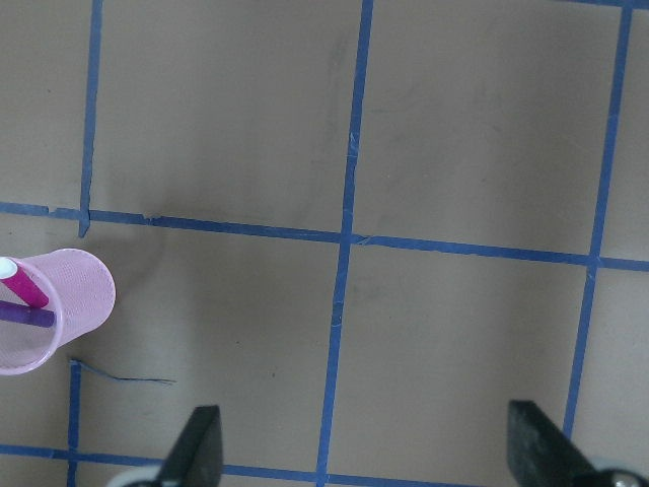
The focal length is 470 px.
I need to know: is the surface at (633, 400) over 7 inches from the camera? Reply YES or NO. YES.
what is distance of the surface at (619, 426) to the camera
A rough figure will do. About 18 inches.
Between the surface at (529, 353) and the surface at (503, 240), what's the distance? A rough figure will do. About 4 inches.
Straight-line distance, the surface at (301, 161) to the surface at (619, 426)? A rough figure will do. About 16 inches.
Looking at this photo, what's the depth of the surface at (529, 353)? A rough figure will do. About 18 inches.
For this image, determine the depth of the surface at (79, 39). A rough figure will do. About 17 inches.
What is the distance between the camera and the surface at (503, 240)? A rough figure will do. About 18 inches.
